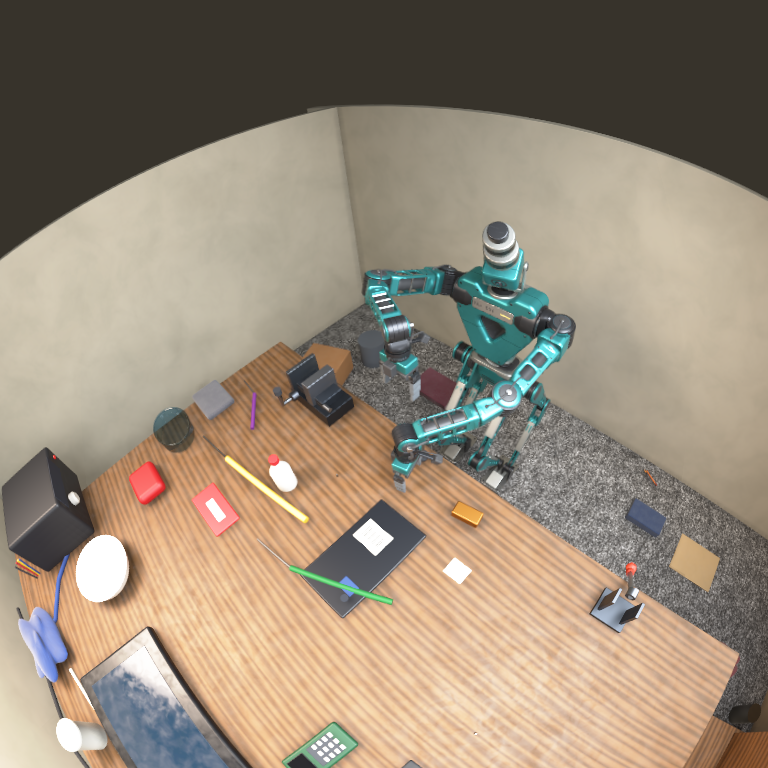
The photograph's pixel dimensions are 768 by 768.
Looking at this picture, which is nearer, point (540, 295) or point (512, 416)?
point (540, 295)

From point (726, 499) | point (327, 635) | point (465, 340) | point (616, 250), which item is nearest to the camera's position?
point (327, 635)

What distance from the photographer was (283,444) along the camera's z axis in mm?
1286

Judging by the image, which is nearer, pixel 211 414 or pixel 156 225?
pixel 211 414

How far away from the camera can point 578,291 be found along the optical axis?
165.4 cm

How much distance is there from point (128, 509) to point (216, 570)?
1.502 ft

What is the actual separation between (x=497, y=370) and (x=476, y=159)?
1.04m

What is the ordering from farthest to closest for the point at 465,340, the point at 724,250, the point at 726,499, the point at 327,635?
the point at 465,340 → the point at 726,499 → the point at 724,250 → the point at 327,635

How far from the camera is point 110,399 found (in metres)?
1.82

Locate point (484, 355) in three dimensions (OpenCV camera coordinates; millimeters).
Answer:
(362, -103, 1359)

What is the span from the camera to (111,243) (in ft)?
4.78

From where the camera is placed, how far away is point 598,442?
6.513ft

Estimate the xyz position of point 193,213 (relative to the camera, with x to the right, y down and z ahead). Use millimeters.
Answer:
(-993, -889, 1712)

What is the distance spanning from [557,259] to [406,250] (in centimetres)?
102.5

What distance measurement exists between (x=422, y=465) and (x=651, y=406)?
1356 millimetres

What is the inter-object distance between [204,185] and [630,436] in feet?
8.82

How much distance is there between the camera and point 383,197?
2.20 meters

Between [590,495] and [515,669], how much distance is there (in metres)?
1.29

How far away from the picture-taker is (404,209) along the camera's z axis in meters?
2.15

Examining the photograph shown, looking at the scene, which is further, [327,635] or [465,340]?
[465,340]

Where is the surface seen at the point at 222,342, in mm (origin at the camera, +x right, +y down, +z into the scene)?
(-1007, -259, 2258)

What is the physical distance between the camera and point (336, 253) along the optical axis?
2594mm

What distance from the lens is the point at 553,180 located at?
4.597 feet
